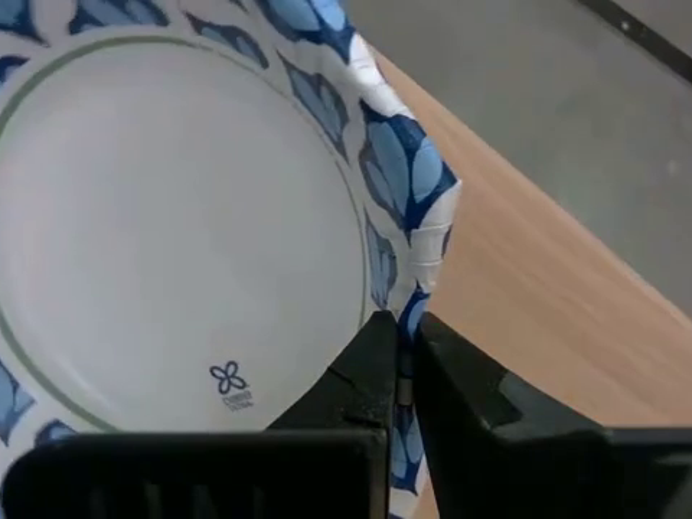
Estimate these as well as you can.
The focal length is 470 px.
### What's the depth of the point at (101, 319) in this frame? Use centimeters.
Its depth is about 16.0 centimeters.

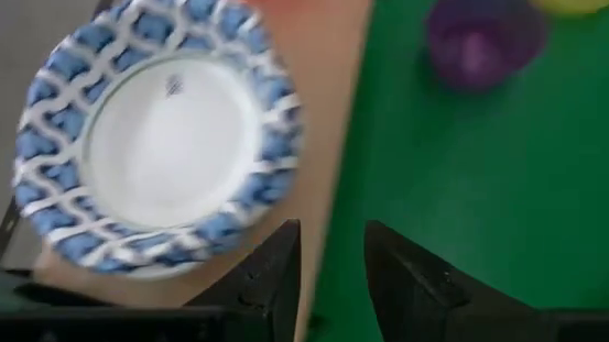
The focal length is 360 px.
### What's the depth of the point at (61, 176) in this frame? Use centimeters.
Its depth is about 23.1 centimeters.

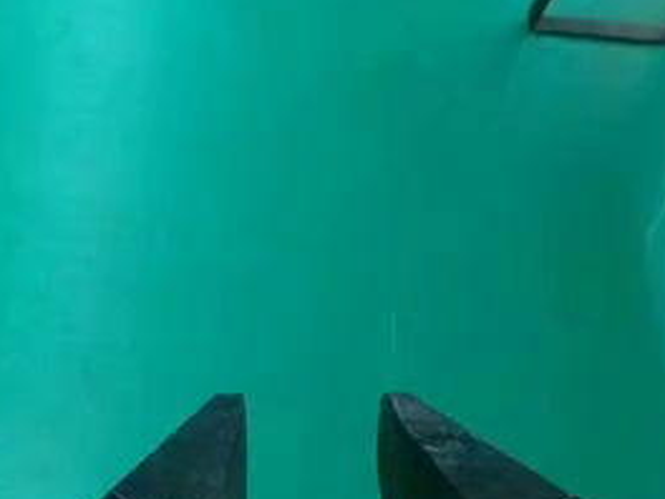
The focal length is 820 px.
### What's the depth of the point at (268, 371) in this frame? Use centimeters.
Its depth is about 30.1 centimeters.

